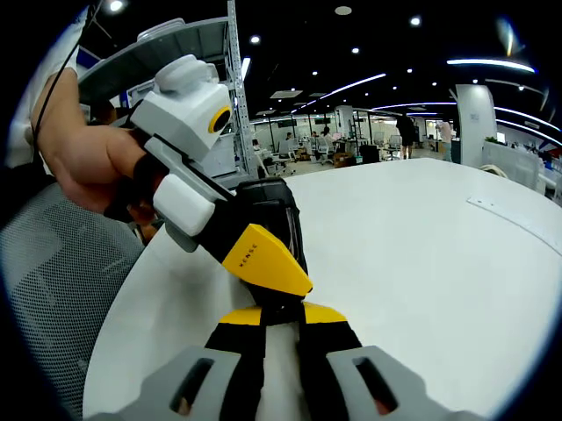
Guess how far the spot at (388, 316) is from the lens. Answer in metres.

Estimated at 0.100 m.

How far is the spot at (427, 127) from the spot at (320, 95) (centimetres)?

approx 382.9 cm

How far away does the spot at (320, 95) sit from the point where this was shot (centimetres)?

Estimated at 487.6 cm.

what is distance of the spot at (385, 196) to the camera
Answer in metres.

0.303 m from the camera.

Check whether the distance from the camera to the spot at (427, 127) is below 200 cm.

No.

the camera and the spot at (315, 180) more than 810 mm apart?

No.

